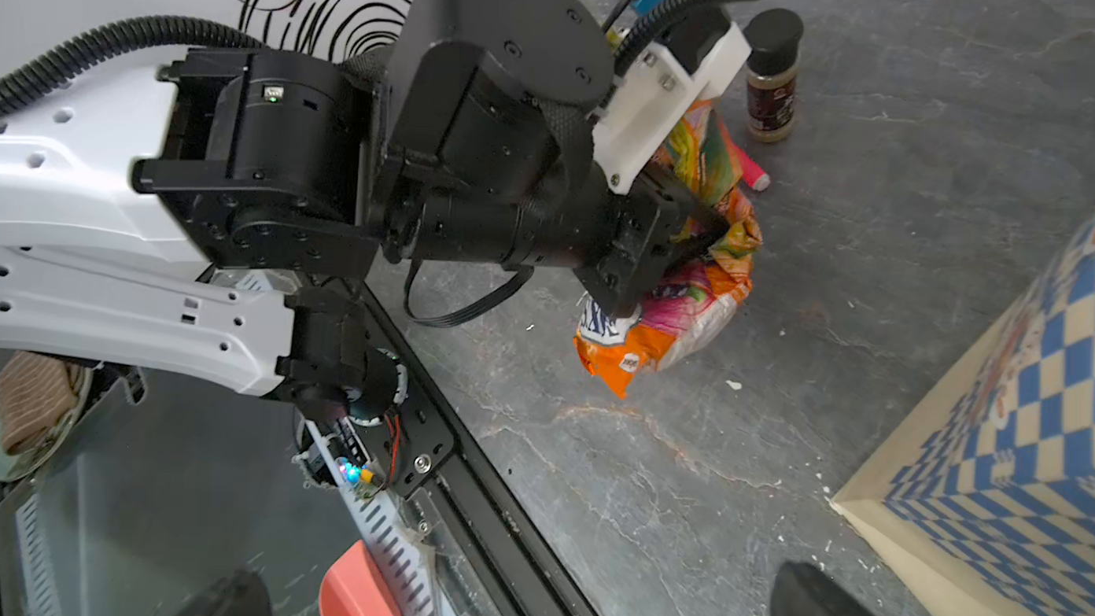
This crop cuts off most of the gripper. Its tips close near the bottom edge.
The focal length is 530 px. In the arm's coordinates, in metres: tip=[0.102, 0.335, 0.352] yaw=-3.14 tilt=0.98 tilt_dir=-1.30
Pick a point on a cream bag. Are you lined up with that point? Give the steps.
Cream bag: at (1088, 475)
Where the gripper would land if lowered straight down: (685, 571)
Offset right in the image ≈ 0.124 m
Offset up in the image ≈ 0.023 m
Image right, in the arm's axes = (cos(yaw), sin(yaw)) = (cos(-3.14), sin(-3.14)) = (-1.000, -0.002)
Image up, in the arm's axes = (-sin(yaw), cos(yaw)) = (0.002, -1.000)
Move = offset right * image right + offset up * image up = 0.124 * (-1.000, -0.002) + 0.023 * (0.002, -1.000) = (-0.124, -0.023) m
Target = tip + move = (0.102, 0.335) + (-0.124, -0.023) = (-0.022, 0.312) m
Length of the move = sqrt((-0.124)^2 + (-0.023)^2) = 0.126 m
Lined up (within 0.02 m)? 0.126 >= 0.02, so no
